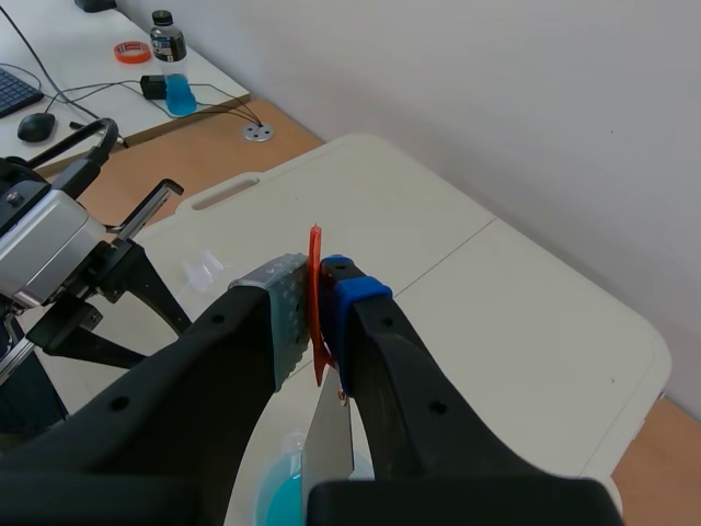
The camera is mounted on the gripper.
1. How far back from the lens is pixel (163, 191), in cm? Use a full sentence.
Looking through the camera, pixel (163, 191) is about 28.0 centimeters away.
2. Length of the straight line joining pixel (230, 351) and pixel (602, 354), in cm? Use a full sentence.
The distance separating pixel (230, 351) and pixel (602, 354) is roughly 52.0 centimeters.
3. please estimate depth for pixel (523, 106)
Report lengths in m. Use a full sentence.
The distance between the lens and pixel (523, 106) is 0.645 meters.
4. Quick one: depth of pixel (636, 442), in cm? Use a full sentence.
The range from the camera to pixel (636, 442) is 62.5 centimeters.
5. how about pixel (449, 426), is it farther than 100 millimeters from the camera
no
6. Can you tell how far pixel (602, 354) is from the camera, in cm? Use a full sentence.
Seen from the camera, pixel (602, 354) lies at a depth of 49.2 centimeters.
